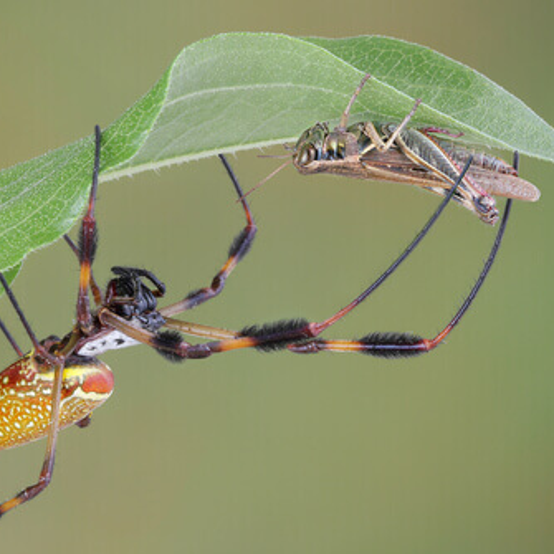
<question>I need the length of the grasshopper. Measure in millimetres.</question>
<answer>~30 mm.</answer>
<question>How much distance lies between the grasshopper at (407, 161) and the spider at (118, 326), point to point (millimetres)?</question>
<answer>~44 mm.</answer>
